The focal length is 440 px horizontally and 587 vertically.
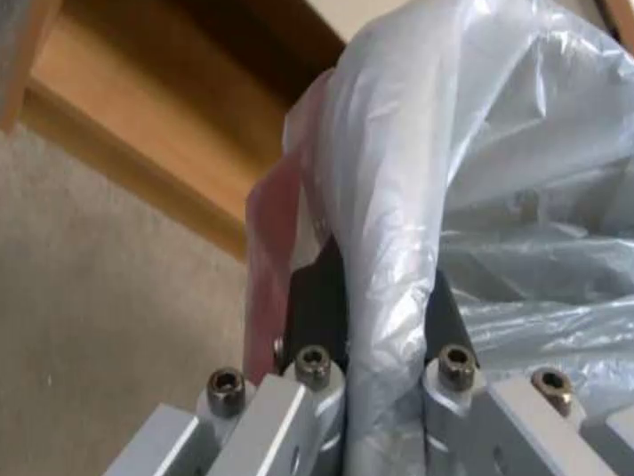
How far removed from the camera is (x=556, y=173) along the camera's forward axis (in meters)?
0.14

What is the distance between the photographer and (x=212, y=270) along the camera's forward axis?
1.773 feet

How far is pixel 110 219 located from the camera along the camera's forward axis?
47.1 cm

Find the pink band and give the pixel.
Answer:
[272,260]

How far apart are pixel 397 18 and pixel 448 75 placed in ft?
0.06

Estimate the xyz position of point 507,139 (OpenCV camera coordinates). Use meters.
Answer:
(0.060, -0.023, 0.138)

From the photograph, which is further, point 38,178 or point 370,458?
point 38,178

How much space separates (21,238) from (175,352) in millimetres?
166

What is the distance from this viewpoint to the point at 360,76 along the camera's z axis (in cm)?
10.8

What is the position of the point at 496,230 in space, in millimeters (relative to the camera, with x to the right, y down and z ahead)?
(64, -2, 154)

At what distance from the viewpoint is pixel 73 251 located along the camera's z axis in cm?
43.2

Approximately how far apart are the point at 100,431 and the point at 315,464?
37.3cm

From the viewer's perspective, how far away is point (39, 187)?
0.43 meters

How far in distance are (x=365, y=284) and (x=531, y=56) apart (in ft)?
0.25

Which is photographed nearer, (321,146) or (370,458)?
(370,458)

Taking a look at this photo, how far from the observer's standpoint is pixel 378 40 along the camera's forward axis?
0.11 metres

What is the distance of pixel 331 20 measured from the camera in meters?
0.35

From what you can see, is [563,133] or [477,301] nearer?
[563,133]
